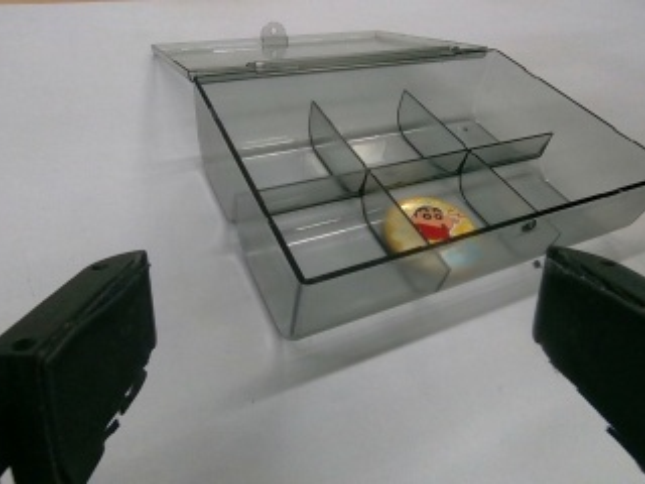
What's the depth of the point at (194, 117) in this frame?
1: 45.5 cm
2: 24.8 cm
2
Judge whether the point at (303, 446) lies more than 10 cm away from the camera.
1: No
2: Yes
2
What's the depth of the point at (587, 158) in this frame?
1: 48.8 cm
2: 10.8 cm
3: 103.7 cm
4: 22.9 cm
4
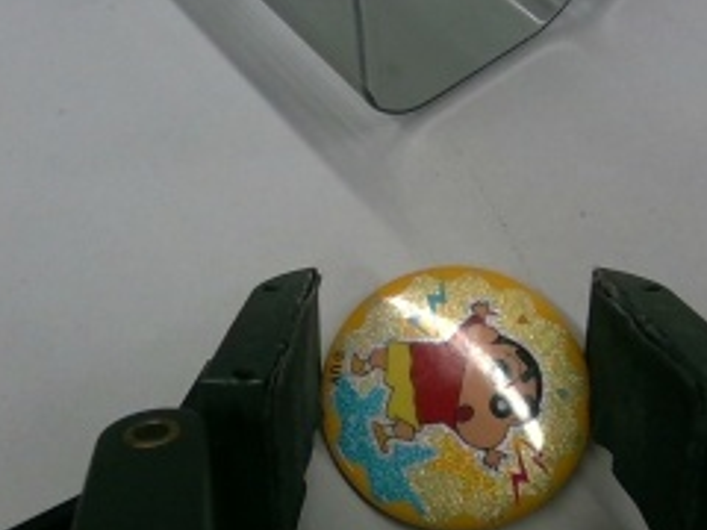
What's the depth of the point at (30, 260) in this frame?
1: 19.4 cm
2: 12.6 cm
2
Judge whether the point at (110, 316) lies more than 20 cm away from the camera.
1: Yes
2: No
2
What's the depth of the point at (493, 234) in this frame?
1: 12.1 cm
2: 5.9 cm
3: 51.4 cm
4: 25.0 cm
1
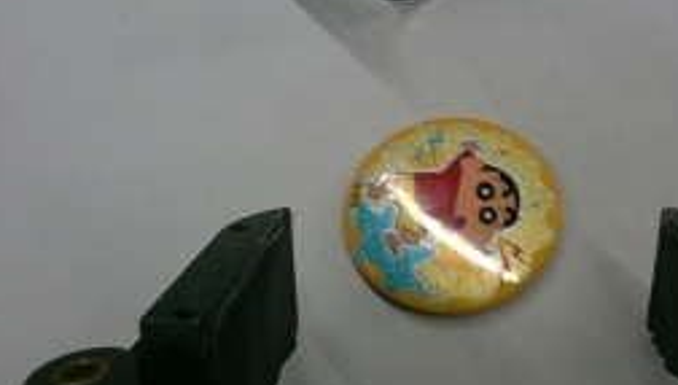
What's the depth of the point at (133, 297) in this frame?
1: 24.3 cm
2: 91.0 cm
3: 12.6 cm
4: 47.1 cm
3
Judge whether the point at (453, 111) lies more than 8 cm away from the camera.
1: No
2: Yes
2
What's the depth of the point at (595, 224) in this frame?
1: 22.7 cm
2: 11.3 cm
2
